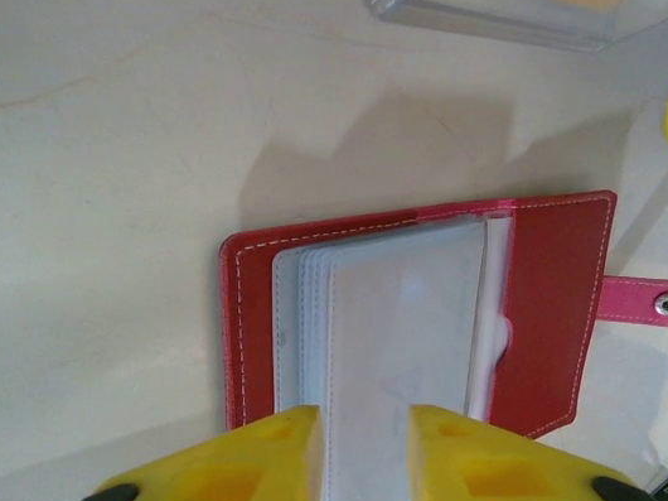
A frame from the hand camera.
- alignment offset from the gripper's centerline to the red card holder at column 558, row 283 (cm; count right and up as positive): [7.5, -2.3]
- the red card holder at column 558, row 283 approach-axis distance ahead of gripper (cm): 9.5
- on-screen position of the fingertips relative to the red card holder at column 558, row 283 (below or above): below
